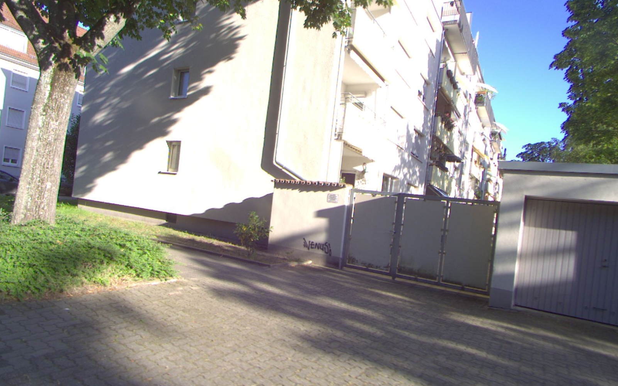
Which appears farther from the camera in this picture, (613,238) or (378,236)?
(378,236)

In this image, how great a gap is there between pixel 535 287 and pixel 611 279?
3.54 ft

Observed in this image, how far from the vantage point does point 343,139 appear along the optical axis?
11.4 metres

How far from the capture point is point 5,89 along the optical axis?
31405 millimetres

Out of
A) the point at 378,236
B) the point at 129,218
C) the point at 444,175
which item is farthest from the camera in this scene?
the point at 444,175

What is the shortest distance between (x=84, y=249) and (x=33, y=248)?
0.55 metres

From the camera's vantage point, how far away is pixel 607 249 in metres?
6.19

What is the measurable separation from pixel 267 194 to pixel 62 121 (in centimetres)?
671

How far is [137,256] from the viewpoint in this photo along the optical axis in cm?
546

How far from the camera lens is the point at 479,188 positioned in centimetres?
4518

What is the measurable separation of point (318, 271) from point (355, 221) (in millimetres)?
1527

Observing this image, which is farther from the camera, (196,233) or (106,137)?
(106,137)

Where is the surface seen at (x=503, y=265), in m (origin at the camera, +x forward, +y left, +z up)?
(6.70, -3.46, -1.24)

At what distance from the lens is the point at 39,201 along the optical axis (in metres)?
5.74

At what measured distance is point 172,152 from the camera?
14831 mm

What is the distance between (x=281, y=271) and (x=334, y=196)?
2439 millimetres

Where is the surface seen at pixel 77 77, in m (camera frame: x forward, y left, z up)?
(6.08, 3.61, 1.72)

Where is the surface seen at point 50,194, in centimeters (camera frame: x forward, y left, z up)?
(589, 398, -2)

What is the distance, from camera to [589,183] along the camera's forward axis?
618 centimetres

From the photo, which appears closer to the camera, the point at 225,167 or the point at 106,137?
the point at 225,167

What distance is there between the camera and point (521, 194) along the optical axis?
6673mm

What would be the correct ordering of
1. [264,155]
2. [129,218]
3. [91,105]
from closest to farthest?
[264,155] → [129,218] → [91,105]

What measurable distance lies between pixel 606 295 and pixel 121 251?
299 inches
